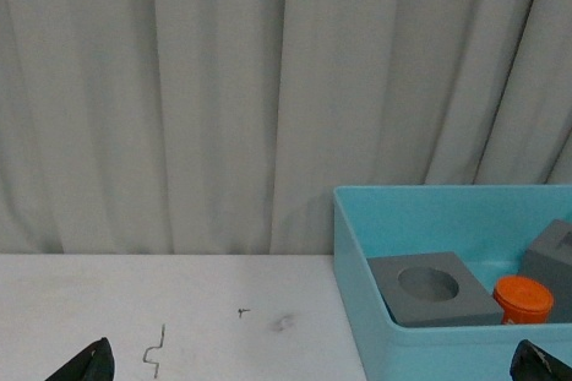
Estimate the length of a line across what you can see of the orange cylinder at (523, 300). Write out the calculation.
Physical size ≈ 4.5 cm
Opposite edges: (495, 300), (553, 300)
Apparent size = 553 − 495 = 58 px
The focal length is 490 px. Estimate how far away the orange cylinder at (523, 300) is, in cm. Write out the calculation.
Distance = focal length × physical size ÷ apparent size = 490 × 4.5 ÷ 58 = 38.0 cm
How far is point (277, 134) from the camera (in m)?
0.498
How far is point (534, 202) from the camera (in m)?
0.555
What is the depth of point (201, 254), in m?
0.602
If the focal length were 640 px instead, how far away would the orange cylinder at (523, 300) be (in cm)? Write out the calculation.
Distance = focal length × physical size ÷ apparent size = 640 × 4.5 ÷ 58 = 49.7 cm
